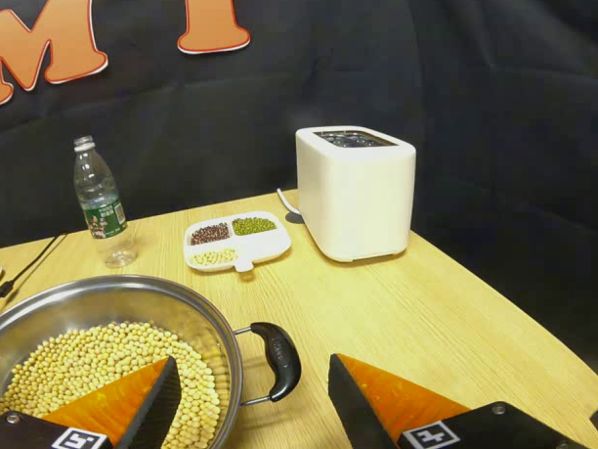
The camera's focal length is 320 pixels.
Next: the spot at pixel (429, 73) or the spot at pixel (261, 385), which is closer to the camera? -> the spot at pixel (261, 385)
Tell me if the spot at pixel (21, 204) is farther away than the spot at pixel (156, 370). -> yes
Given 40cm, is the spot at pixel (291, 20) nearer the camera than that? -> no
